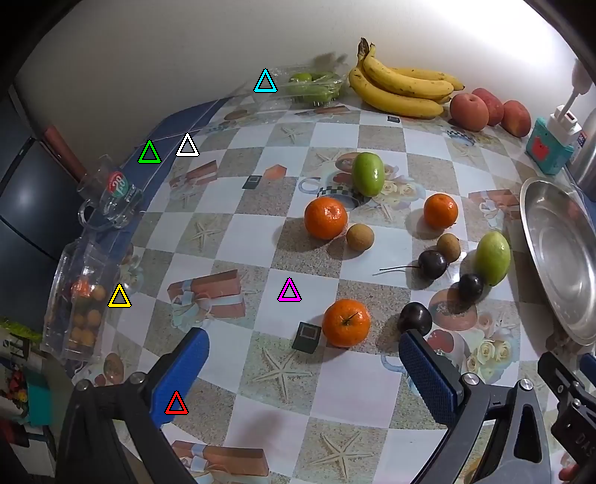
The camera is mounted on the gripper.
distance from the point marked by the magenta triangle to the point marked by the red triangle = 15.0cm
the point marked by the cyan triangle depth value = 37.3cm
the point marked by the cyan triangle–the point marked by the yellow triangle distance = 49.1cm
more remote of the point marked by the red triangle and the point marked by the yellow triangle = the point marked by the yellow triangle
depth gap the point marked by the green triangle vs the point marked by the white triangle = 6.2cm
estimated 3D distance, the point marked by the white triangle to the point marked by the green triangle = 17.1cm
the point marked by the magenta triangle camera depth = 20.8cm
